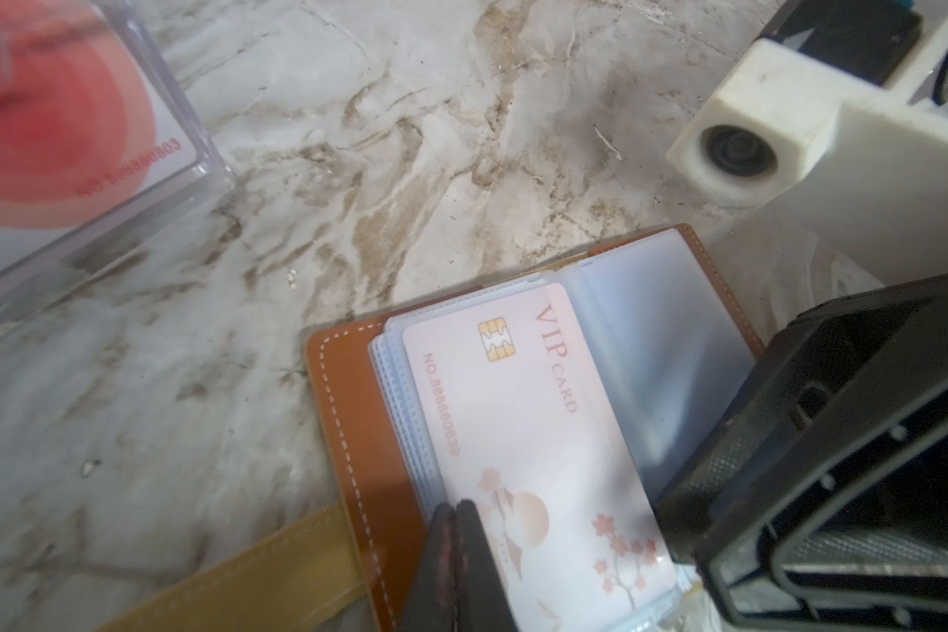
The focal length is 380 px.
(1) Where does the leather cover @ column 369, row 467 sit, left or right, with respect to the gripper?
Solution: Pretty sure it's left.
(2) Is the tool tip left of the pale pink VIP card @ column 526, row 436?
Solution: Yes.
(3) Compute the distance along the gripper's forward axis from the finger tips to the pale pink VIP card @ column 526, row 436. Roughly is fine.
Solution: Around 2 cm to go.
